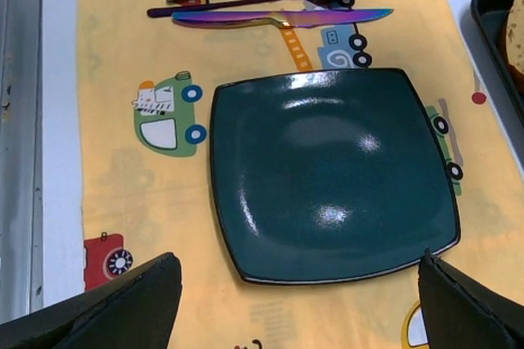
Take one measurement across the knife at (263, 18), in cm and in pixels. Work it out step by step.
Actual span ≈ 20.5 cm
Edge pixels: (174, 20), (383, 17)
Span in pixels = √((383 − 174)² + (20 − 17)²) = 209 px
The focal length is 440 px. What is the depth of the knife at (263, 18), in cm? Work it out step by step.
Distance = focal length × actual span ÷ span in pixels = 440 × 20.5 ÷ 209 = 43.2 cm
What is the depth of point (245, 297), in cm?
32.4
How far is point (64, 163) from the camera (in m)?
0.35
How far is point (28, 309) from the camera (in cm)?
32.2
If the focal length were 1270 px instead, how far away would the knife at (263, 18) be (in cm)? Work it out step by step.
Distance = focal length × actual span ÷ span in pixels = 1270 × 20.5 ÷ 209 = 124.6 cm
